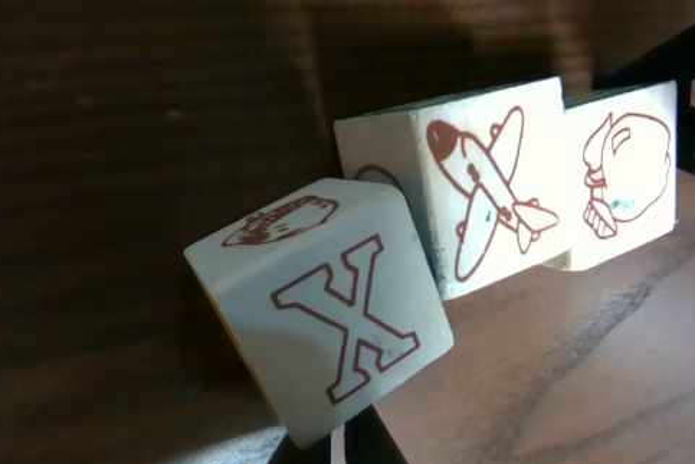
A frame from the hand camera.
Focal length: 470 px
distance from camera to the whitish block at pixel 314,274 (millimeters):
67
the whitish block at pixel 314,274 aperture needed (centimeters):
3.1
